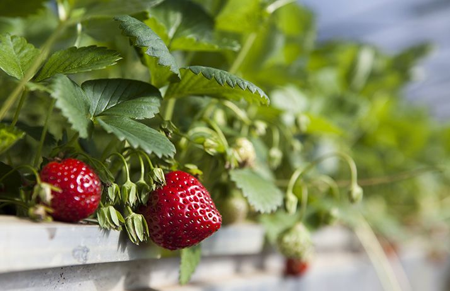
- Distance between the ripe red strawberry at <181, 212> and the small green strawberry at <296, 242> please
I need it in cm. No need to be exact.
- 12 cm
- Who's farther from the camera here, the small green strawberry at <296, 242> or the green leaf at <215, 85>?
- The small green strawberry sits farther back.
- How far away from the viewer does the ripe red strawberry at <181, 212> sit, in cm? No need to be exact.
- The depth is 34 cm.
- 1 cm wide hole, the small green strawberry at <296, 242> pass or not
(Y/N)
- N
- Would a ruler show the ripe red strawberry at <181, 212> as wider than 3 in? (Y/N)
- N
